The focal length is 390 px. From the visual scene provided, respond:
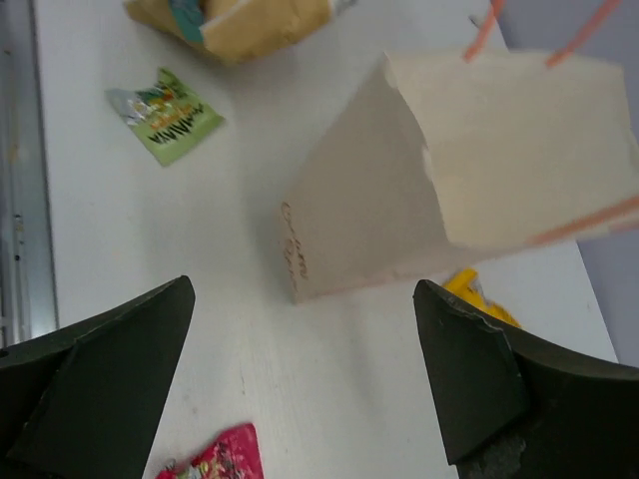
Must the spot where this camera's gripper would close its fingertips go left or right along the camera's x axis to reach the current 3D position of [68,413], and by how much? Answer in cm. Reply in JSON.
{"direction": "left", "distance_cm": 4.3}

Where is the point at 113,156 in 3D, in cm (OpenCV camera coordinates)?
(-22.1, -9.5, 41.4)

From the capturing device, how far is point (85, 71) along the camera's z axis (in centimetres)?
42.9

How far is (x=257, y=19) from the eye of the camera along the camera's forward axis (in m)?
0.340

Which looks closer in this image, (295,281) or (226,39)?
(226,39)

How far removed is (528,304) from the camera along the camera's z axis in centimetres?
54.7

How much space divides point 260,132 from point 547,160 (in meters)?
0.316

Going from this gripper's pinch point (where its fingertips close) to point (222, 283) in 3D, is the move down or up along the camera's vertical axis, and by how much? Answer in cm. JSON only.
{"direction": "down", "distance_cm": 2.4}

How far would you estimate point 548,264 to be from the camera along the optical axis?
57.9 centimetres

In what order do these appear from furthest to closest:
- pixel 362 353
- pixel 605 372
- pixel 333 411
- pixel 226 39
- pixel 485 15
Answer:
pixel 485 15, pixel 362 353, pixel 333 411, pixel 226 39, pixel 605 372

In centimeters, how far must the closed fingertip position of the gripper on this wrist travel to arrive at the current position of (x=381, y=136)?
12.1

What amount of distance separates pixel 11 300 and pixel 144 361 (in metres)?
0.337

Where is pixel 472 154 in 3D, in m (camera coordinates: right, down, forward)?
(0.117, -0.070, 0.298)

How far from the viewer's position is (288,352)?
41.9 cm

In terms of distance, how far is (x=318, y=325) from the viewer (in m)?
0.439

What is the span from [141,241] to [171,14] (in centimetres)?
22.7

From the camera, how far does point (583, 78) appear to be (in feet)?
0.943

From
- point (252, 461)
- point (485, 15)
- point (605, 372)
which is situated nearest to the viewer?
point (605, 372)

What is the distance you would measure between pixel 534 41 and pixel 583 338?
1.592ft

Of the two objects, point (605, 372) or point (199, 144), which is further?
point (199, 144)

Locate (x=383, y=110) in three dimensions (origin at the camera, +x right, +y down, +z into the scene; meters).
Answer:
(0.036, -0.077, 0.222)

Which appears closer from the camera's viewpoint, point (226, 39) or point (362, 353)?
point (226, 39)

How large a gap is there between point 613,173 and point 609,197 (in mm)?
18

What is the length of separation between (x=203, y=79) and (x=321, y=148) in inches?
10.19

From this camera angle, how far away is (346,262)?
11.77 inches

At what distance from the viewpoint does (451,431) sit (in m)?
0.111

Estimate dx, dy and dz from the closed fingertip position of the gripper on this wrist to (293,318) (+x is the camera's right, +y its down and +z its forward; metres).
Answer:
(-0.023, 0.064, 0.282)
